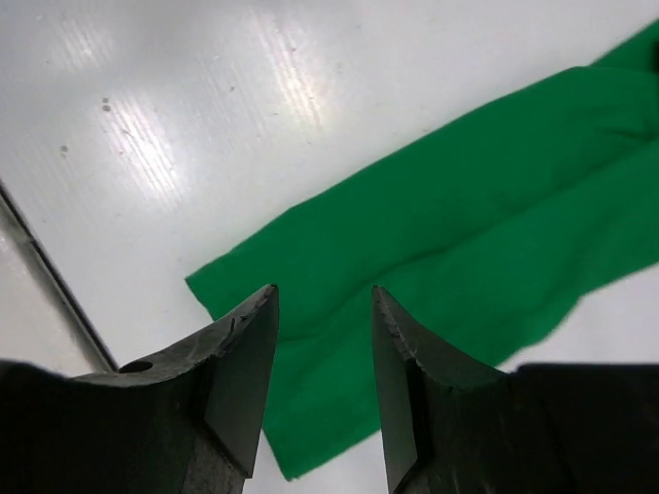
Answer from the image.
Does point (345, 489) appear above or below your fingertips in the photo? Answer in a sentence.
In the photo, point (345, 489) is below the fingertips.
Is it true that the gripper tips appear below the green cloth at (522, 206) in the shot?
Yes.
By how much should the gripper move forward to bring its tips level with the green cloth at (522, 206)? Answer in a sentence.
In the gripper's forward direction, the gap from the tips to the green cloth measures 14.0 cm.
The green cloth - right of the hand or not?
Yes.
